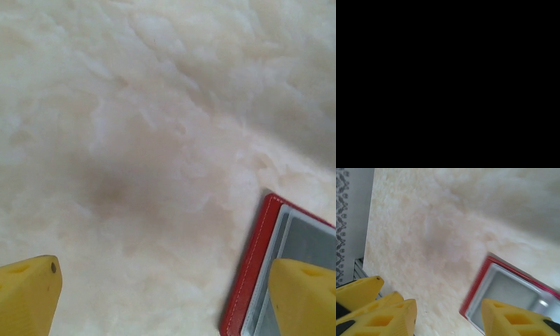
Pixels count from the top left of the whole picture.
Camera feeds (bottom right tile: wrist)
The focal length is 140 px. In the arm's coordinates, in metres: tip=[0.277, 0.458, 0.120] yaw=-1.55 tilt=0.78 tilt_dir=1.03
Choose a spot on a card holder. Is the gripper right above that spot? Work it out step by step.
Card holder: at (511, 290)
Spot straight below the gripper: (502, 276)
Gap right in the picture ≈ 0.011 m
Gap up in the picture ≈ -0.017 m
Picture right, in the arm's axes = (cos(yaw), sin(yaw)) = (cos(-1.55), sin(-1.55)) = (0.021, -1.000)
Picture up, in the arm's axes = (-sin(yaw), cos(yaw)) = (1.000, 0.021)
Move = gap right · picture right + gap up · picture up = 0.011 · (0.021, -1.000) + (-0.017) · (1.000, 0.021) = (-0.017, -0.011) m
Goal = tip + move = (0.277, 0.458) + (-0.017, -0.011) = (0.260, 0.447) m
Distance to move = √((-0.017)² + (-0.011)²) = 0.02025 m
Lined up (within 0.02 m)? 0.02025 ≥ 0.02, so no
